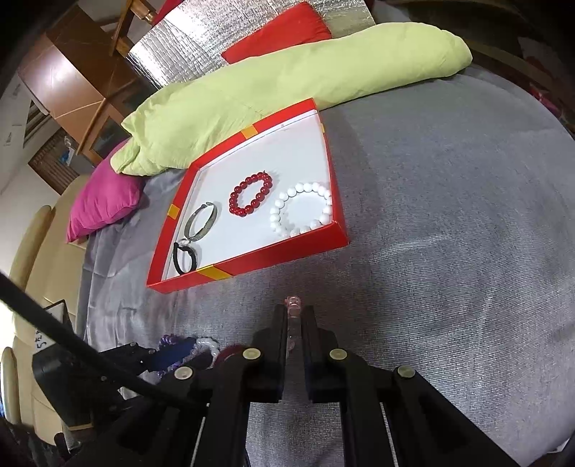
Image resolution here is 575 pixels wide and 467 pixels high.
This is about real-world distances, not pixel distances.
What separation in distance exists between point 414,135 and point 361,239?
149mm

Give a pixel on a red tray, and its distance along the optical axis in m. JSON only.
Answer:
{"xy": [251, 264], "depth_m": 0.192}

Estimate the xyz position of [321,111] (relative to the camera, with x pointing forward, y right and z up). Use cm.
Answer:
(31.2, 5.0, 23.7)

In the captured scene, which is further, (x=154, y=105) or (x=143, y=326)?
(x=154, y=105)

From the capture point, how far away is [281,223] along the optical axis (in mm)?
208

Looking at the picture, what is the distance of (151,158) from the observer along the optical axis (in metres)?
0.399

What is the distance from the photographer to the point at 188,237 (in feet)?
0.918

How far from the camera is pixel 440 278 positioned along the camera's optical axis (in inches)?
4.83

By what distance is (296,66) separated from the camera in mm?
272

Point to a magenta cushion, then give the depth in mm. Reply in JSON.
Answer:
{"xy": [104, 198], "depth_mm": 489}

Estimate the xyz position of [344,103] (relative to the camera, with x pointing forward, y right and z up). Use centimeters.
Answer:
(29.7, 8.9, 24.8)

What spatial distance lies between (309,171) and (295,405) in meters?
0.222

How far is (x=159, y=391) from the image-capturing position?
5.2 cm

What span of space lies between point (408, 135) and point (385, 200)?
0.339 feet

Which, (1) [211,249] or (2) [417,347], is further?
(1) [211,249]

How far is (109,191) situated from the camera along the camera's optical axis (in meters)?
0.485

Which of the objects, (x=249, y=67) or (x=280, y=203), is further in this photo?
(x=249, y=67)

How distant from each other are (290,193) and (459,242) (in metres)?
0.161

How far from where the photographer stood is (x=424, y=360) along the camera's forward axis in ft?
0.344
